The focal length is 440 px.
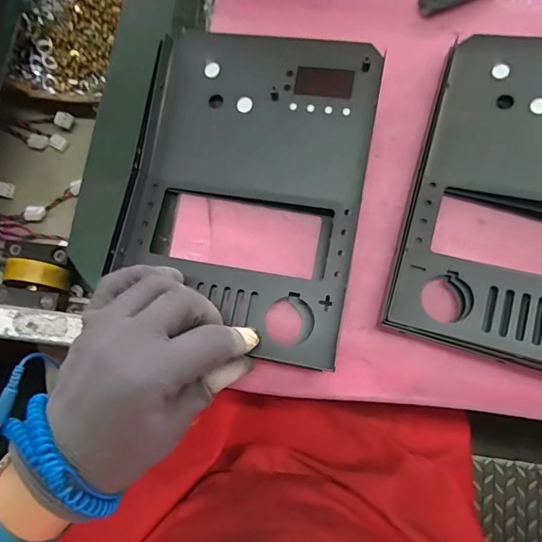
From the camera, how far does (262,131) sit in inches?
11.99

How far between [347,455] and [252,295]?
251 millimetres

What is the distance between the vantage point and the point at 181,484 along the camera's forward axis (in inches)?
17.80

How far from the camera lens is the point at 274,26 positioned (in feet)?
1.08

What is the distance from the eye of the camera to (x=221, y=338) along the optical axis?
23.5 centimetres

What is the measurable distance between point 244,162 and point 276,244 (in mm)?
61

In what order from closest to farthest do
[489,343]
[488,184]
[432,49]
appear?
[489,343], [488,184], [432,49]

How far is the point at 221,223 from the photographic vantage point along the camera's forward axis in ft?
1.01

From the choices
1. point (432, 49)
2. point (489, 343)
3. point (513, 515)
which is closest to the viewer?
point (489, 343)

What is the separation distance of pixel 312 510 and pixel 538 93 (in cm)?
36.7

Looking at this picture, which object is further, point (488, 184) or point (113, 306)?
point (488, 184)

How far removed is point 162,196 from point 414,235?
0.17 meters

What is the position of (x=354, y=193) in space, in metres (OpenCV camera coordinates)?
(0.055, -0.051, 0.289)

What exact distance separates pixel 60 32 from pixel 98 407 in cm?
37.4

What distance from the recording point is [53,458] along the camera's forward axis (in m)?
0.22

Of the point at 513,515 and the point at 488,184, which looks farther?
the point at 513,515

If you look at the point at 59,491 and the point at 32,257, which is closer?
the point at 59,491

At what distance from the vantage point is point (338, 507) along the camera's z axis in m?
0.39

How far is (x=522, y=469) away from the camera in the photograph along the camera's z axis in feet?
3.14

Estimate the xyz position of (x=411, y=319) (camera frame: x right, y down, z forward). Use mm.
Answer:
(87, 30, 273)

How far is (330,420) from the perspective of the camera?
1.536ft

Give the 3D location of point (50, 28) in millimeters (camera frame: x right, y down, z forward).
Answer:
(-207, -227, 414)

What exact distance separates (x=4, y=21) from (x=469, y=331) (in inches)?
16.23
